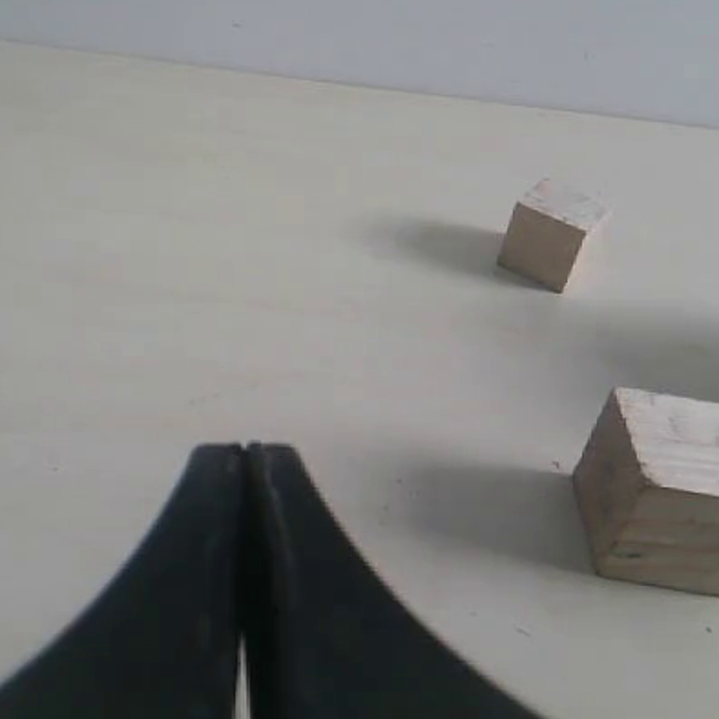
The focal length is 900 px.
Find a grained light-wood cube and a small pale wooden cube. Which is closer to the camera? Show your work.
Grained light-wood cube: at (687, 504), depth ≈ 30.5 cm
Small pale wooden cube: at (557, 219), depth ≈ 45.9 cm
Depths: 30.5 < 45.9
Closer to the camera: grained light-wood cube
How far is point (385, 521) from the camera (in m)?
0.34
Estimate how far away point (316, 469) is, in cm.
35.8
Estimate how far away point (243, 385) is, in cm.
39.3
